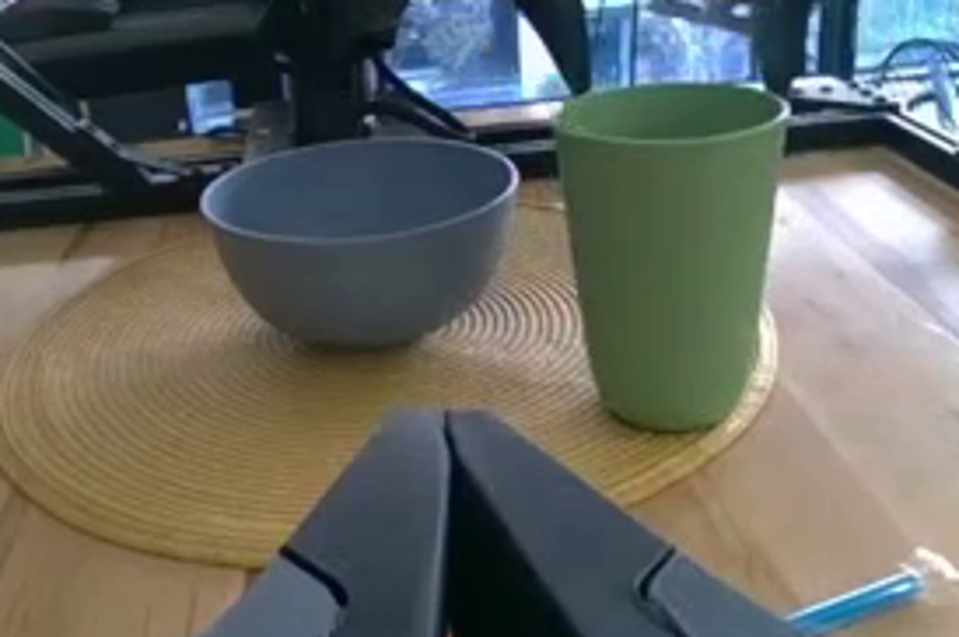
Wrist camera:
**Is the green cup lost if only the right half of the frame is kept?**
No

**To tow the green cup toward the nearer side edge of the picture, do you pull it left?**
No

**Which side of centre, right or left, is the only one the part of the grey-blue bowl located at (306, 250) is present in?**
Left

